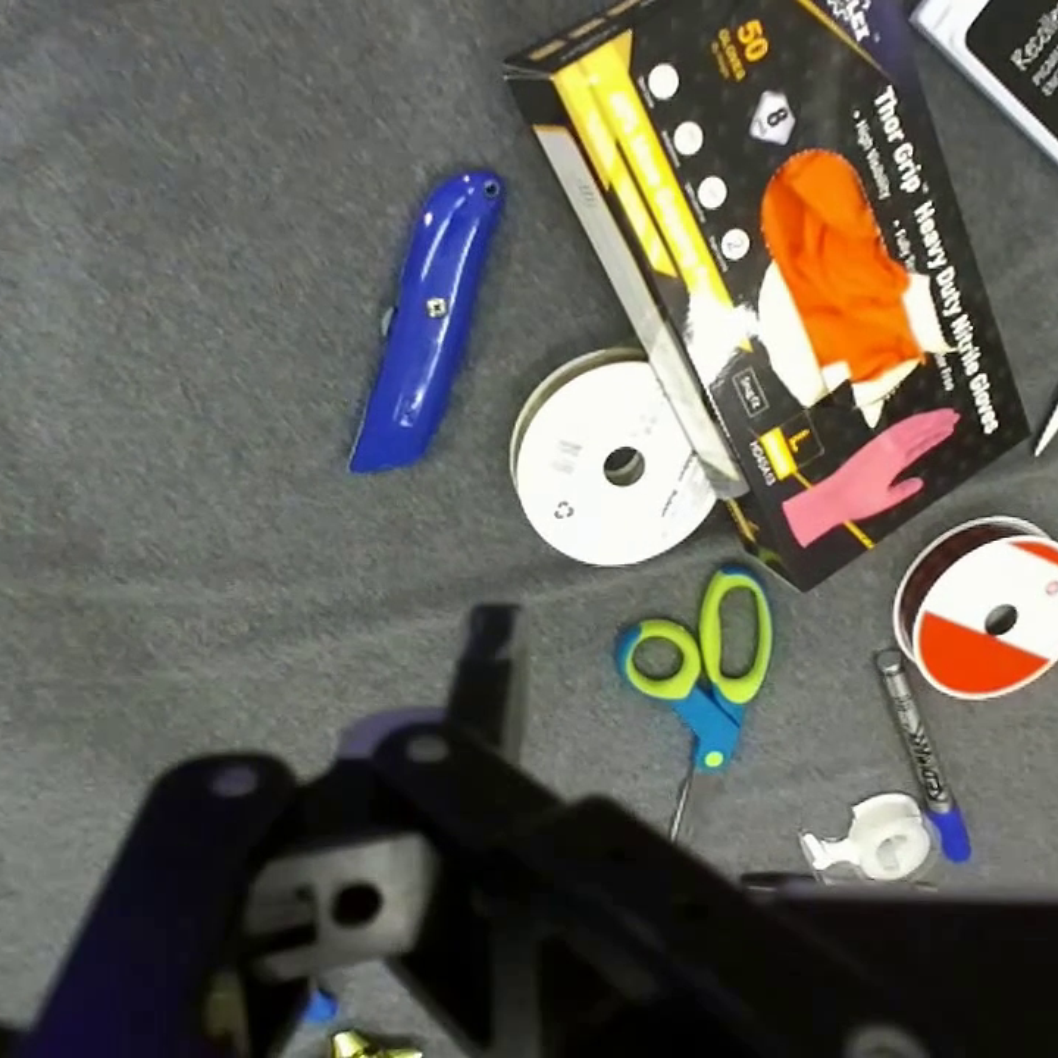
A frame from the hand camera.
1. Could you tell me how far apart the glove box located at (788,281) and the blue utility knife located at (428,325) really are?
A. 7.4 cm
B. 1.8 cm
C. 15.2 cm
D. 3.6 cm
C.
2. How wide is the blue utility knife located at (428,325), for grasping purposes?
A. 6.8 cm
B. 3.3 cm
B.
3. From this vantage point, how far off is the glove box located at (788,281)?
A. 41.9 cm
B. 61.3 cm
A.
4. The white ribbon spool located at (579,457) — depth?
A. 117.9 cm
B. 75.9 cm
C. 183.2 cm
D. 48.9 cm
D.
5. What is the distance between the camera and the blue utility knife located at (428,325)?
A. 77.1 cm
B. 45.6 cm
B.
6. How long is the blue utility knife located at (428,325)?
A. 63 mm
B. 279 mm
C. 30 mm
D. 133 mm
D.
